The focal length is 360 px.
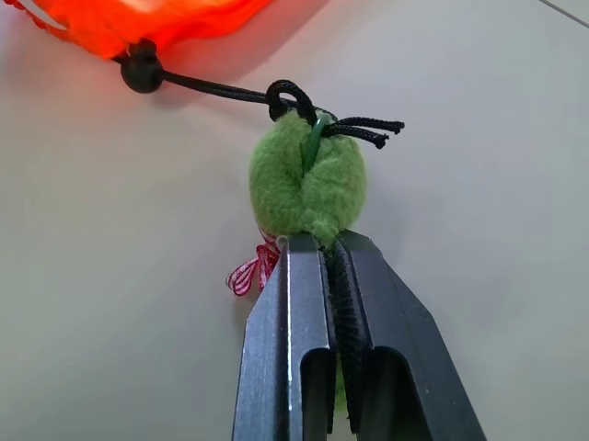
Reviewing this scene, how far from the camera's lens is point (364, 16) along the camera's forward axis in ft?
0.612

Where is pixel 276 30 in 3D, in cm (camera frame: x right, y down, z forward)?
(-0.7, -9.5, 18.1)

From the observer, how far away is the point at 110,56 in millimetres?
154

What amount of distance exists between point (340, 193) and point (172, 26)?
11.3cm

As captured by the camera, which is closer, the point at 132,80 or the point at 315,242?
the point at 315,242

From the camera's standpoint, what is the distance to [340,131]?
99 millimetres

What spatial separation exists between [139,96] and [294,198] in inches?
4.10

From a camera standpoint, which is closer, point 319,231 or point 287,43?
point 319,231

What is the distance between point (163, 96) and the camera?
0.158m

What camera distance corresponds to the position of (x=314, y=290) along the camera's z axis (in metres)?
0.068

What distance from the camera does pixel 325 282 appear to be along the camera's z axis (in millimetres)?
70

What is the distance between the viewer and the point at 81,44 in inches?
6.23

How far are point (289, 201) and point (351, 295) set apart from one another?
36mm

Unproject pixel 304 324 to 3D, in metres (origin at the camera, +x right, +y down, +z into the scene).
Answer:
(0.002, 0.018, 0.062)

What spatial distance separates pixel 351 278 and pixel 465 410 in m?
0.029

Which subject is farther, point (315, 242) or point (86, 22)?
point (86, 22)

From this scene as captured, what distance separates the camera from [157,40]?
0.507 ft

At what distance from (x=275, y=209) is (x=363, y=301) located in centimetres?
3.9

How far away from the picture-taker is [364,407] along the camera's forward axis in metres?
0.063

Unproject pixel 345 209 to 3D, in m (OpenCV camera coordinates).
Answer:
(0.014, -0.003, 0.094)

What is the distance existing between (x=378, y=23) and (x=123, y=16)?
12.0cm
